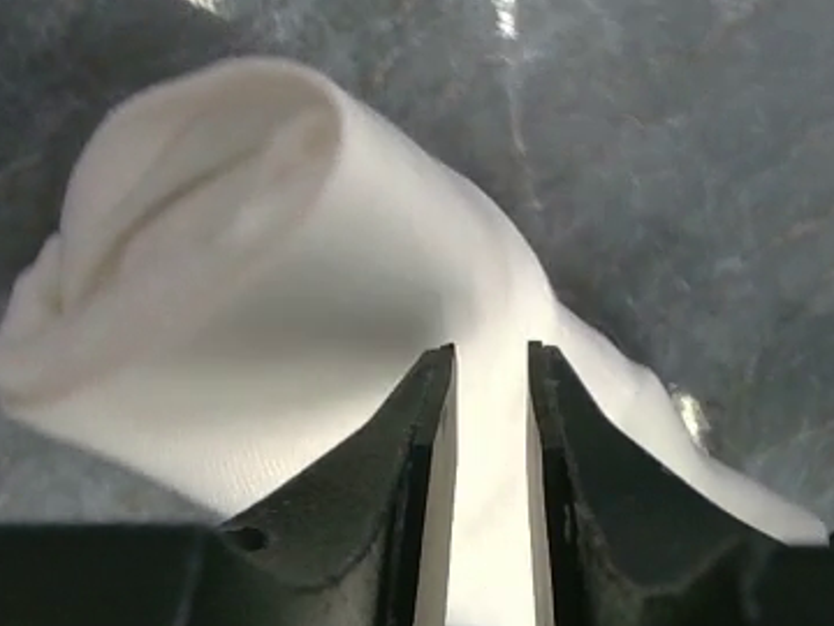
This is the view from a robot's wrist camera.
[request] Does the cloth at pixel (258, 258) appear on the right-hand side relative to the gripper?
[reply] No
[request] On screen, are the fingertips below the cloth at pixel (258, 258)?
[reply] Yes
